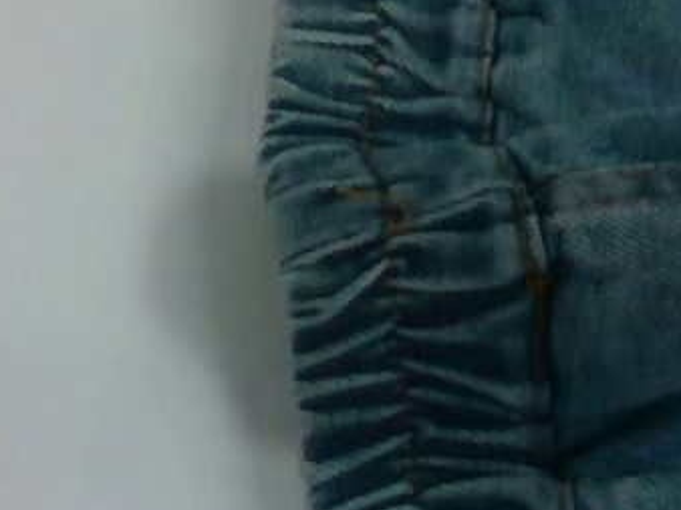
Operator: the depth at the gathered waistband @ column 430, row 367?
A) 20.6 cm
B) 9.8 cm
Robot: A)
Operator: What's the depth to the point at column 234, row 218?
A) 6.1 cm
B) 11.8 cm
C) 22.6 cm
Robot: C)
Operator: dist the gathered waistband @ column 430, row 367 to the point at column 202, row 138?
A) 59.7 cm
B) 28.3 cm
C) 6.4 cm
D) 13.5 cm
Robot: C)
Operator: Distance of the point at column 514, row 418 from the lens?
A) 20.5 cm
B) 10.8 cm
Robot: A)
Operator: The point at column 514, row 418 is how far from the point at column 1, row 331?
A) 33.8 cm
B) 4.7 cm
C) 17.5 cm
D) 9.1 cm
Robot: D)
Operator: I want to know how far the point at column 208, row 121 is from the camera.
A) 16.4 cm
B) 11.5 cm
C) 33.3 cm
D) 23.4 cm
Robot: D)
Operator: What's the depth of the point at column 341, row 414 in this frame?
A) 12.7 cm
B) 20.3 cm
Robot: B)
